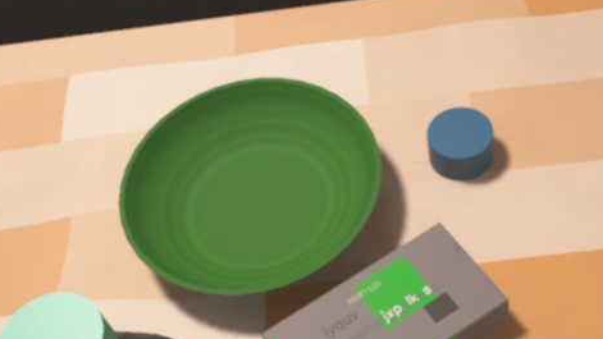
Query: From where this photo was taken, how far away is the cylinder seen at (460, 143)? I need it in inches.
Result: Approx. 19 in.
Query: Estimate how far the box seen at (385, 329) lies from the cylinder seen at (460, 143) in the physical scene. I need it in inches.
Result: Approx. 5 in.
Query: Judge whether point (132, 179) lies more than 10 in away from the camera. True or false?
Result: True.
